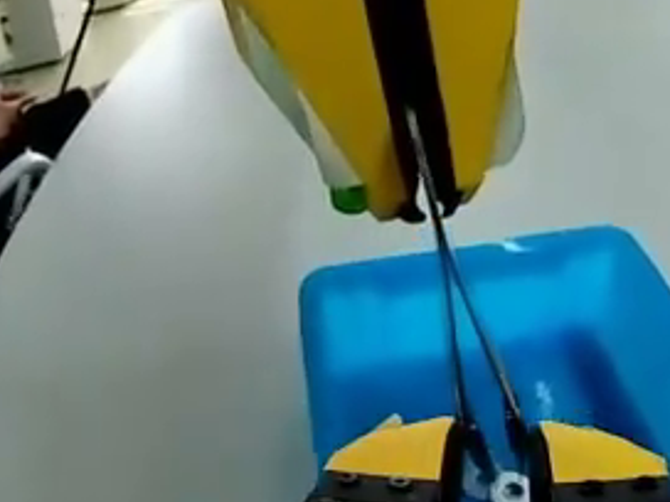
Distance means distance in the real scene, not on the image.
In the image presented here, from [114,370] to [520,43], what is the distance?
442mm

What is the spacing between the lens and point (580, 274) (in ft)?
0.597

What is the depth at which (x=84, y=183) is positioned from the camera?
0.341m

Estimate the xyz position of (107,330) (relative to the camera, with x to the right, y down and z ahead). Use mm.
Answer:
(-115, 41, 239)

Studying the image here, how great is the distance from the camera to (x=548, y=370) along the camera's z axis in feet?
0.625

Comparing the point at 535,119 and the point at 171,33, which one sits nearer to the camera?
the point at 535,119

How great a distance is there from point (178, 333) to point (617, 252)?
0.628 ft

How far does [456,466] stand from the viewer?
0.307 ft

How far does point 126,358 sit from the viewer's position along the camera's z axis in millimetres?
226

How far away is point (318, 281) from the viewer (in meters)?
0.174

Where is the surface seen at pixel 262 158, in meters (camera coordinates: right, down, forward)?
(-0.049, -0.058, 0.334)

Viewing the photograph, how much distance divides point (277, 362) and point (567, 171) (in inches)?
7.99

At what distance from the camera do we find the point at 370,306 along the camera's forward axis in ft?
0.595

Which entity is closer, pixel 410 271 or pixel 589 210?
pixel 410 271

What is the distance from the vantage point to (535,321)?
7.69 inches

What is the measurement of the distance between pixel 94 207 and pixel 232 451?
0.653 feet

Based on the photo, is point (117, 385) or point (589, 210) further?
point (589, 210)

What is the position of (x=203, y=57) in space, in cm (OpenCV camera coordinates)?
(-14.2, -18.4, 48.9)

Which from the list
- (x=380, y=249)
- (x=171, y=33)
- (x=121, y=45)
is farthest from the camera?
(x=121, y=45)

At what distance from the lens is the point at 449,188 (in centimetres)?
7.9

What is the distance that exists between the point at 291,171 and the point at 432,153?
24.7 centimetres

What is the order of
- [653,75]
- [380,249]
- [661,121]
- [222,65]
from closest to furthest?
[380,249]
[661,121]
[653,75]
[222,65]

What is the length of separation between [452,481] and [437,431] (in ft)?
0.053
